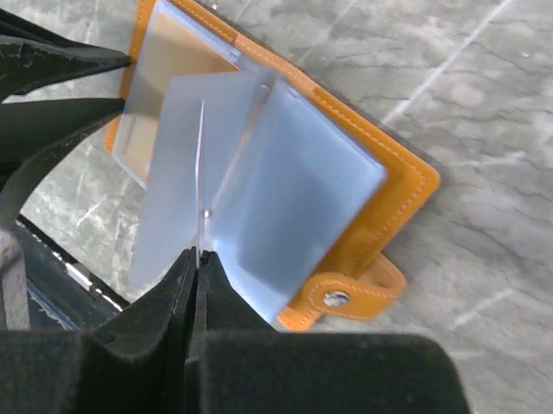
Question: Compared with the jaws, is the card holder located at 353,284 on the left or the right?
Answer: Right

